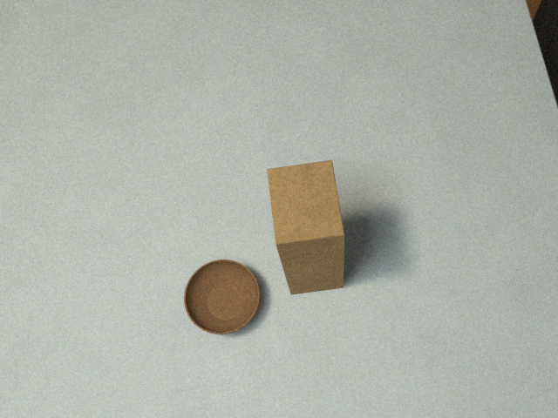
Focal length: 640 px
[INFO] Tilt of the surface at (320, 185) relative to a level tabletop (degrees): 0°
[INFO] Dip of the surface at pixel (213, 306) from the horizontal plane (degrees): 0°
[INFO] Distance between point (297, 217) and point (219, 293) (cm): 21.9 cm
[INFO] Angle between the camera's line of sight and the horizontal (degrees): 68°
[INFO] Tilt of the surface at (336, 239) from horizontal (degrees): 89°
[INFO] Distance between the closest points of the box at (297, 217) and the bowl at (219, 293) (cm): 3.4 cm
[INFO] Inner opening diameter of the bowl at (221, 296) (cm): 8.3 cm
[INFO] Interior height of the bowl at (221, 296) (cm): 2.8 cm
